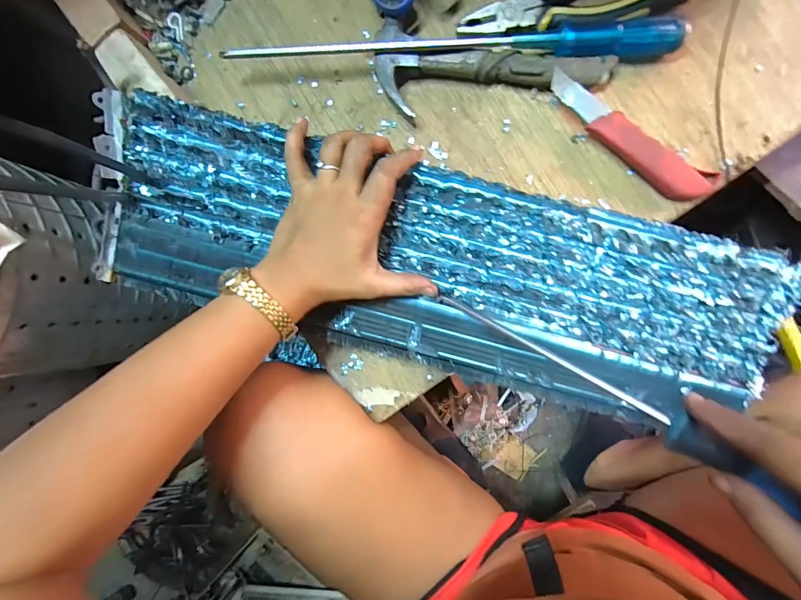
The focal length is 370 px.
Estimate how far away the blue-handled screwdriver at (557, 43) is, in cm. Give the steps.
Edge pixels: (222, 58), (688, 23)
True size parallel to the image plane ≈ 40.4 cm
Apparent size = sqrt((688 - 222)^2 + (58 - 23)^2) = 467 px
Distance = focal length * true size / apparent size = 370 * 40.4 / 467 = 32.0 cm
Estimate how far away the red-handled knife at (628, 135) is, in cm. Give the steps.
Edge pixels: (550, 85), (713, 191)
True size parallel to the image plane ≈ 16.7 cm
Apparent size = sqrt((713 - 550)^2 + (191 - 85)^2) = 194 px
Distance = focal length * true size / apparent size = 370 * 16.7 / 194 = 31.9 cm
